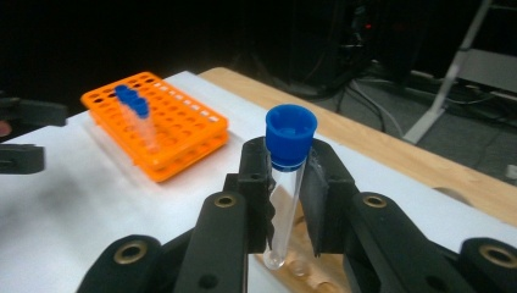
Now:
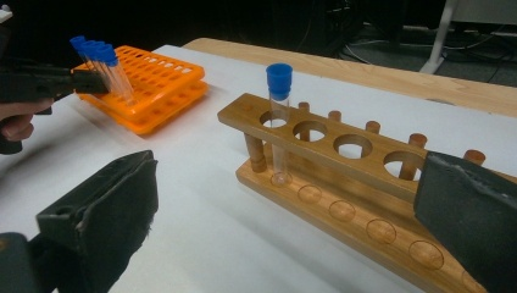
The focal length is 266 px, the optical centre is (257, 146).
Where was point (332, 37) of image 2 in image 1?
[341, 70]
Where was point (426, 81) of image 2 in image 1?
[440, 165]
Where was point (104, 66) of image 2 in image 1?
[134, 115]
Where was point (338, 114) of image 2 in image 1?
hidden
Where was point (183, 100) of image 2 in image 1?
[204, 149]
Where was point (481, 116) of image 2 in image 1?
[495, 224]
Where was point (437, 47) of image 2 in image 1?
[439, 98]
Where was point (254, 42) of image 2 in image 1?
[265, 63]
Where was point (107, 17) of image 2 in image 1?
[127, 21]
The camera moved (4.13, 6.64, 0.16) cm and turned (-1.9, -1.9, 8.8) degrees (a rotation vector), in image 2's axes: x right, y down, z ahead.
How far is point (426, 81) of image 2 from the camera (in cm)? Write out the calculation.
Match in image 1: (440, 165)
Lens distortion: small
Corrected for the turn = (440, 165) rotated by (1.9, 1.9, -8.8) degrees = (453, 127)
Disparity in y = 127 - 81 = 46 px
Pixels from centre = 127 - 146 = -19 px
Depth = (focal length * move down - pixels from centre * move ahead) / disparity = (266 * 6.64 - (-19) * 0.16) / 46 = (1766.24 - (-3.04)) / 46 = 1769.28 / 46 = 38.5 cm
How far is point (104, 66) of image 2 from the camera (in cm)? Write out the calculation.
Match in image 1: (134, 115)
Lens distortion: small
Corrected for the turn = (134, 115) rotated by (1.9, 1.9, -8.8) degrees = (140, 125)
Disparity in y = 125 - 66 = 59 px
Pixels from centre = 125 - 146 = -21 px
Depth = (focal length * move down - pixels from centre * move ahead) / disparity = (266 * 6.64 - (-21) * 0.16) / 59 = (1766.24 - (-3.36)) / 59 = 1769.6 / 59 = 30.0 cm
